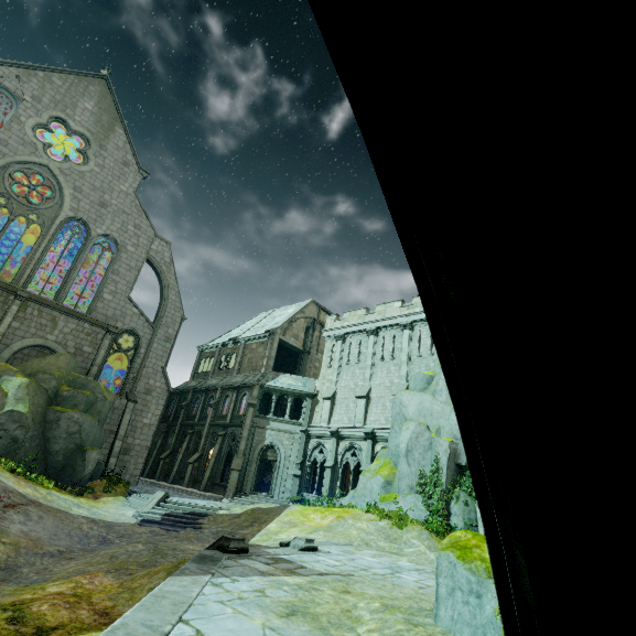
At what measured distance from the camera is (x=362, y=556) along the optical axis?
40.0 ft

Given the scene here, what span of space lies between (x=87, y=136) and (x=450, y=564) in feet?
119

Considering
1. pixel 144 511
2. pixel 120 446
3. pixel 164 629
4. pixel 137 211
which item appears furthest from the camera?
pixel 137 211

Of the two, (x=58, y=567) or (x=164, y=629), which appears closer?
(x=164, y=629)

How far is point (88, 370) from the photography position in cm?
2581

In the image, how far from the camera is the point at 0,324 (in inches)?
888

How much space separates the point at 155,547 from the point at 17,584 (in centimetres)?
465

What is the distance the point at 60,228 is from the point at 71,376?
1115 cm

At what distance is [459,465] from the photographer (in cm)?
1972

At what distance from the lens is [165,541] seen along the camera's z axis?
14454 mm

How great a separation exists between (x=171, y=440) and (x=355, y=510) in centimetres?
2369

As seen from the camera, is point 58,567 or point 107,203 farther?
point 107,203

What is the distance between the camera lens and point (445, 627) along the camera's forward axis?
17.3ft

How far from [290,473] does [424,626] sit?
24133mm

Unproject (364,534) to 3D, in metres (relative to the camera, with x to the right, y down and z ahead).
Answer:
(2.07, 9.69, 15.37)

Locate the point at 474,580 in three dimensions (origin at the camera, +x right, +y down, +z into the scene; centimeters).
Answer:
(241, 404, 521)

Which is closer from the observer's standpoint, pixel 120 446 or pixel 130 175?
pixel 120 446

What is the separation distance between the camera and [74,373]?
23695 mm

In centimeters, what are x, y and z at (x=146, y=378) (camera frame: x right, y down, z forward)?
(-1398, 503, 2901)

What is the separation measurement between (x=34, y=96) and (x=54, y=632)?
1343 inches

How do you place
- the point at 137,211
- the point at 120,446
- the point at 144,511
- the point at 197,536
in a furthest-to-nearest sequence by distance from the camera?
1. the point at 137,211
2. the point at 120,446
3. the point at 144,511
4. the point at 197,536

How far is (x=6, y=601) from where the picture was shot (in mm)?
7096

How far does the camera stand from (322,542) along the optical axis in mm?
13492
